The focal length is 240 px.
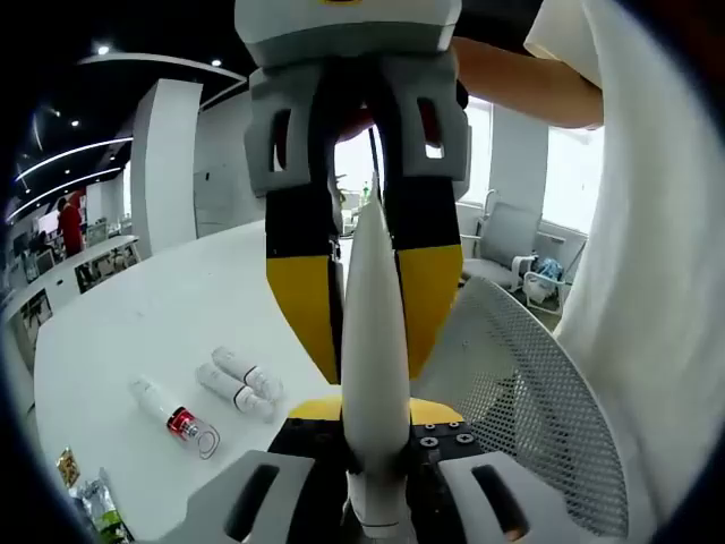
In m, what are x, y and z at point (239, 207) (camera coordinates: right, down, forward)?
(-1.795, -1.057, 2.716)

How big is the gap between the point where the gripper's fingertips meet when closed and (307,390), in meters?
0.192

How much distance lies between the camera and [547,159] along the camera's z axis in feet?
5.872

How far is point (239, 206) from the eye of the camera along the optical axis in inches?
106.75

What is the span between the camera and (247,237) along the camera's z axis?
1016 millimetres

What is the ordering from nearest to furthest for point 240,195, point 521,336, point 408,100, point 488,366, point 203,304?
point 408,100 → point 521,336 → point 488,366 → point 203,304 → point 240,195

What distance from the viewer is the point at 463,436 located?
6.6 cm

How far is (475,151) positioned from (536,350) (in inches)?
100.12

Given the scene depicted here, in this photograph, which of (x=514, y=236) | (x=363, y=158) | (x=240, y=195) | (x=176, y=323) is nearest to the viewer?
(x=176, y=323)

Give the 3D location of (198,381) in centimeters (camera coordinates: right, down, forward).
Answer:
(-24.7, 13.3, 25.2)

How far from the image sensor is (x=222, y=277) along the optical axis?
23.05 inches

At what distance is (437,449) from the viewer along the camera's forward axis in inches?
2.39

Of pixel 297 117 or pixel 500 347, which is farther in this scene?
pixel 500 347

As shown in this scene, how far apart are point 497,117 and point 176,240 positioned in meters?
3.847

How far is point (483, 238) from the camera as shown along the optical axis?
1754mm

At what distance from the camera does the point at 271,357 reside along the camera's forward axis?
326mm

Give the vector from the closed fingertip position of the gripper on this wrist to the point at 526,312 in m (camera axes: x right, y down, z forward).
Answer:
(0.125, -0.030, 0.041)

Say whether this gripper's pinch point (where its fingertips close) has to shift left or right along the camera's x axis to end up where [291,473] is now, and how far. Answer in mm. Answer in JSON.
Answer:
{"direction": "left", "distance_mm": 19}

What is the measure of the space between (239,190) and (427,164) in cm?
336.2

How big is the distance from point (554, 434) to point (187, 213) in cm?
329.0

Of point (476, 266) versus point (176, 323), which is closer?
point (176, 323)

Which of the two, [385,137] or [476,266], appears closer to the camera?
[385,137]

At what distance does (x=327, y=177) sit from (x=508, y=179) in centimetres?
261.1

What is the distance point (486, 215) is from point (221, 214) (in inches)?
131.52

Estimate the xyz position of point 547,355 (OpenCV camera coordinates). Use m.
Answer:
(0.117, 0.046, 0.126)

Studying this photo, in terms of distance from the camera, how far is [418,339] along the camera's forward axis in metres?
0.075

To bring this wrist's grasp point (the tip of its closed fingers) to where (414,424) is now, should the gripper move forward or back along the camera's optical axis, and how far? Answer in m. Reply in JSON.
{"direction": "back", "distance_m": 0.047}
